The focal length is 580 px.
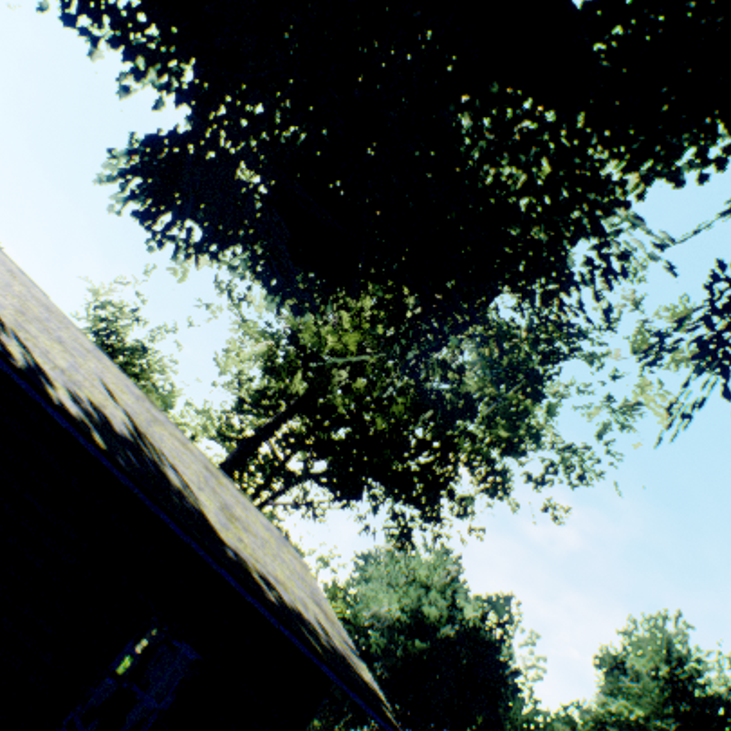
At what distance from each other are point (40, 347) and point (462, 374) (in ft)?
60.0

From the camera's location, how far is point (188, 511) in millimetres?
7989

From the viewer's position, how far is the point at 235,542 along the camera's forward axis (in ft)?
29.7

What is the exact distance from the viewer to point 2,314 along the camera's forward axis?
7.71 meters

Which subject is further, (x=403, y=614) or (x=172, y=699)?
(x=403, y=614)

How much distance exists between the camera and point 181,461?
10606 millimetres

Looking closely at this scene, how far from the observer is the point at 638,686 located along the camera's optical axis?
5707cm

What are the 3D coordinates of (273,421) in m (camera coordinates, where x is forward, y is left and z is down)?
(22.85, 3.63, 2.12)

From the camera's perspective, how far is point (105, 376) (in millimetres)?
10813

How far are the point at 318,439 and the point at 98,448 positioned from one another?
2543 cm

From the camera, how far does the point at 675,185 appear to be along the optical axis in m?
12.7

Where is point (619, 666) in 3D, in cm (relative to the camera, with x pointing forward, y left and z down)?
(6314, -2677, 3147)

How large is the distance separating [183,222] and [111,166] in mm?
4584

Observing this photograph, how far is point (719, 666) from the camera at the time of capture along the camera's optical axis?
5628cm

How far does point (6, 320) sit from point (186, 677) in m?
5.49

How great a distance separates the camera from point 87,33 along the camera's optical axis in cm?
797

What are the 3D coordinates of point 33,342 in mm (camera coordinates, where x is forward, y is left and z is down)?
(8001, 4622, -353)

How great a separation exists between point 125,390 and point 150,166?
171 inches

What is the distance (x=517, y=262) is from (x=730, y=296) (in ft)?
17.7
